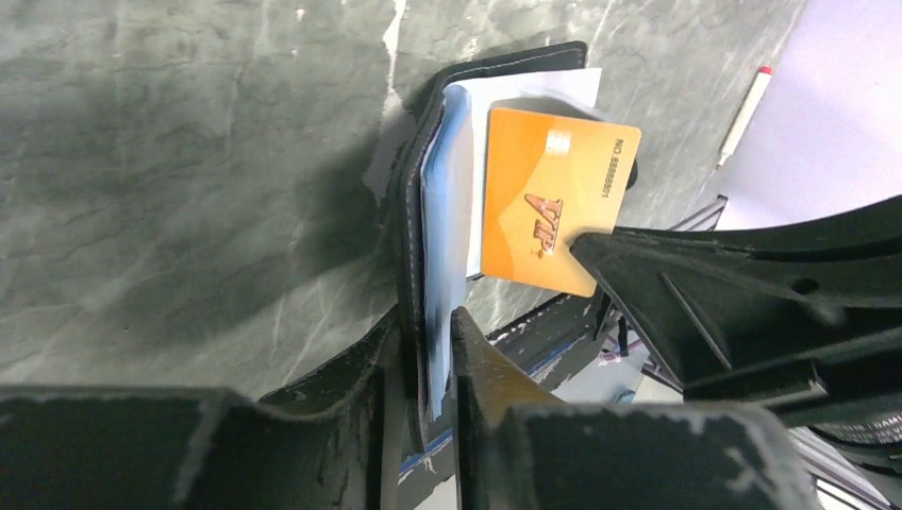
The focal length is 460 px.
Operator: I'd like the distance from the camera to the yellow-orange plastic credit card.
Robot: 0.18 metres
Operator: How wide does the yellow-orange plastic credit card measure?
Robot: 0.05 metres
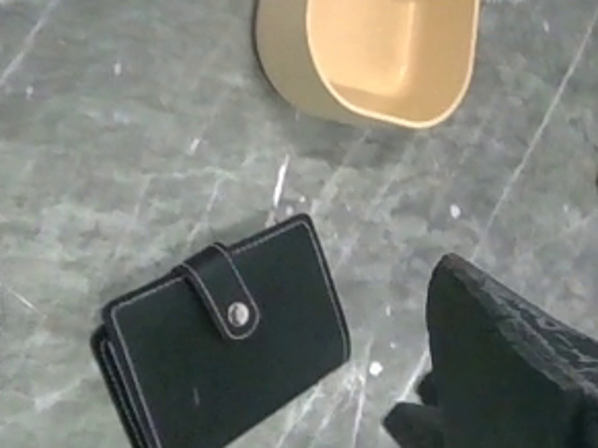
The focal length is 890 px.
Operator: I'd like the distance from the camera to the card holder.
Robot: 0.37 metres
Operator: How wide does the card holder measure?
Robot: 0.11 metres
